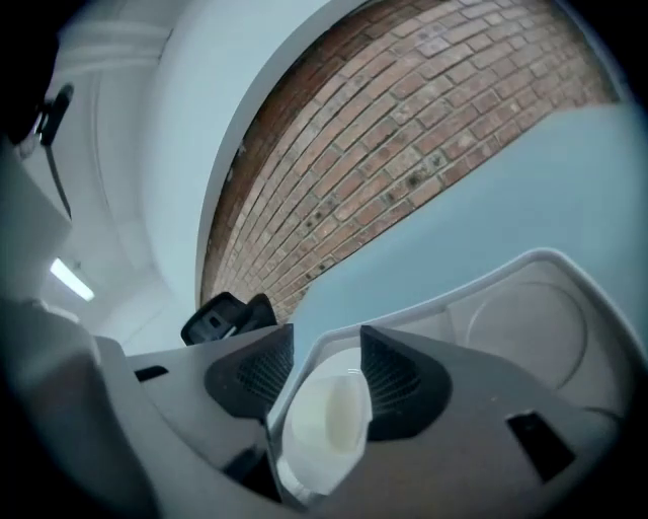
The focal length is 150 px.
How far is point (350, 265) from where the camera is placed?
55.4 cm

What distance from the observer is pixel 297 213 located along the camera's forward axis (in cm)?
64.6

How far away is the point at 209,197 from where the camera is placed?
650 mm

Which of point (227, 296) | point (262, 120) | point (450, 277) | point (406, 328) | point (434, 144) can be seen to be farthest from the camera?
point (227, 296)

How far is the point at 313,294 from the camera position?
599 mm

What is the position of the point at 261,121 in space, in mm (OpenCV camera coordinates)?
(-265, -560, 488)

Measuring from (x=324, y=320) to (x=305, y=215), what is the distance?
44.0 cm

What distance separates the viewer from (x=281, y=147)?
0.525 meters

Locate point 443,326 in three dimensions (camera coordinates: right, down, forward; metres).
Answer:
(0.112, 0.068, 0.116)

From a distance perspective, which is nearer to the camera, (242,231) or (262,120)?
(262,120)

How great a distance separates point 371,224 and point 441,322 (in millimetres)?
472

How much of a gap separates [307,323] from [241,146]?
31.51 inches

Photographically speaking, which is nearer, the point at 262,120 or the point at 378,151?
the point at 378,151

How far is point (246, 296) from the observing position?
1224 millimetres

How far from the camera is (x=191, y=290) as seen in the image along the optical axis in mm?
1511

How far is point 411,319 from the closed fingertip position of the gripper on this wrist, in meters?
0.116

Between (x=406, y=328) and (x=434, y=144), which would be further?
(x=434, y=144)

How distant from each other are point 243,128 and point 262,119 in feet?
0.297

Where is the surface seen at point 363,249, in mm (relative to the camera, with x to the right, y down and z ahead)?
(147, -22, 571)

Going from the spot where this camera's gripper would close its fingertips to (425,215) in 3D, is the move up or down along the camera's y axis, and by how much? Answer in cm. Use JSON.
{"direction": "up", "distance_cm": 16.9}

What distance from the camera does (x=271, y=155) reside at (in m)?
0.555

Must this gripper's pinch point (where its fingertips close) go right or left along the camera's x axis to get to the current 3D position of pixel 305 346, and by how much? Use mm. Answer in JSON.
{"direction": "left", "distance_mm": 40}

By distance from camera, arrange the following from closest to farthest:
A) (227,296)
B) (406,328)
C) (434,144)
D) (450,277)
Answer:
1. (406,328)
2. (450,277)
3. (434,144)
4. (227,296)

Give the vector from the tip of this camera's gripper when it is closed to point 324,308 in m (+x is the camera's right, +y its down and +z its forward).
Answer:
(0.005, 0.097, 0.312)

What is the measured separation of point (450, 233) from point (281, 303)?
104.0 centimetres

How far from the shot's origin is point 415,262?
275 mm

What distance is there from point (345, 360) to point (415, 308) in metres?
0.107
